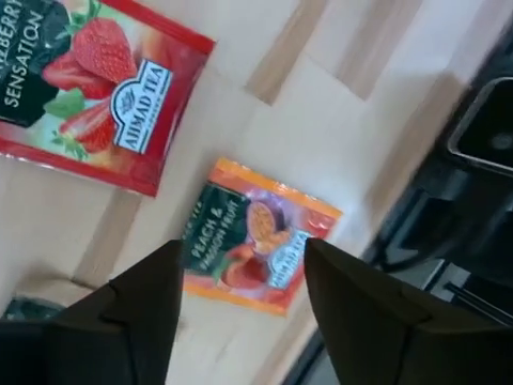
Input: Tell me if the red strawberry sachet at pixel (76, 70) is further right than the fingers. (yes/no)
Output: No
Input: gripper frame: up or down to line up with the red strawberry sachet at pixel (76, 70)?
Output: Up
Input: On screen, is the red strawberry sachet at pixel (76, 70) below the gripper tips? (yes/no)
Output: No
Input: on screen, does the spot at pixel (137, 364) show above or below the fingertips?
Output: Below
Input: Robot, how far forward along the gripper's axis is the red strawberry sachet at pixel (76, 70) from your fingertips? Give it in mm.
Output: 28mm
